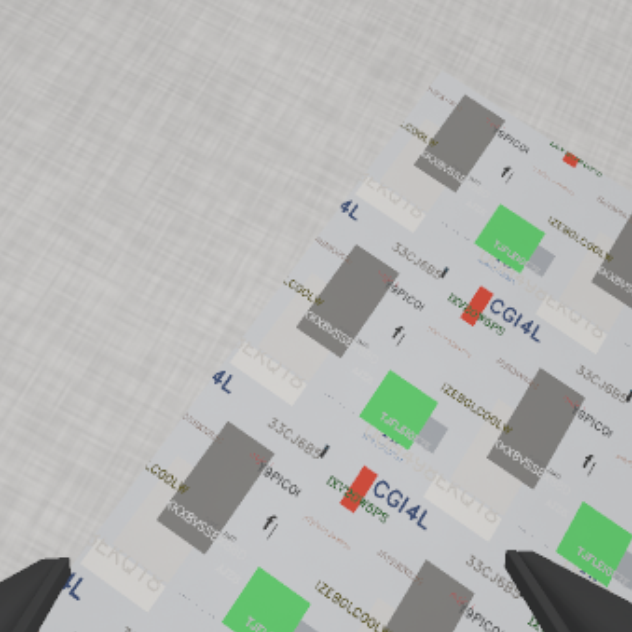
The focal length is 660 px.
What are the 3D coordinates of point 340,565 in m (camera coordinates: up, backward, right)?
(-0.083, -0.213, 0.008)

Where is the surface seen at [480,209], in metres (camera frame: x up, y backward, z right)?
(0.041, -0.261, 0.064)

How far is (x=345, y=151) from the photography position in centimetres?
26.3

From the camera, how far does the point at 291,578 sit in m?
0.210

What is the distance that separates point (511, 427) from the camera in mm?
235

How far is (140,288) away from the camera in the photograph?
23.5 cm

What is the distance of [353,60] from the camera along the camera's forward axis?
0.276 metres

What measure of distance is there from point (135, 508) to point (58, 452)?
3.2 cm

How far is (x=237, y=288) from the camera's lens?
240 millimetres

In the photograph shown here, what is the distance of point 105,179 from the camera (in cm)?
24.7

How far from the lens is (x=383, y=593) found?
0.696 feet

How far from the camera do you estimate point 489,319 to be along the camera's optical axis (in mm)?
247

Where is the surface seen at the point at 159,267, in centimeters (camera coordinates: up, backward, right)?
(1.7, -23.9, -5.7)

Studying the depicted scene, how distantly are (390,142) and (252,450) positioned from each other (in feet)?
0.434
